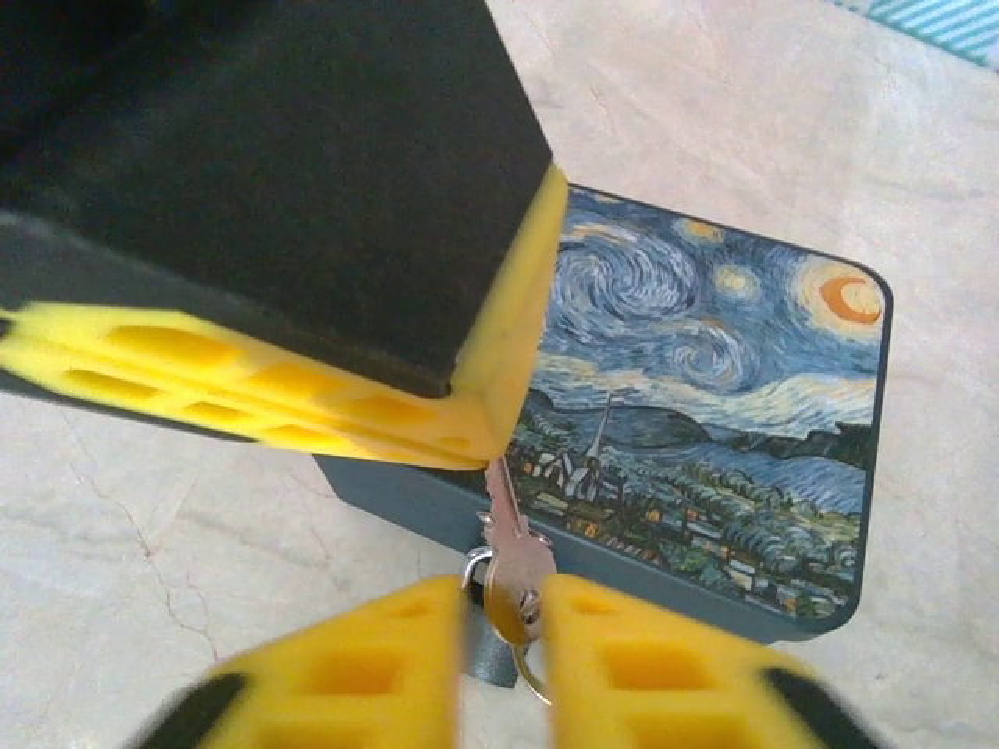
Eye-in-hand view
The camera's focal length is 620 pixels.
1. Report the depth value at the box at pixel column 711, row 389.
Approx. 18.3 cm
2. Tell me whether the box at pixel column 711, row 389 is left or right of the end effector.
Right
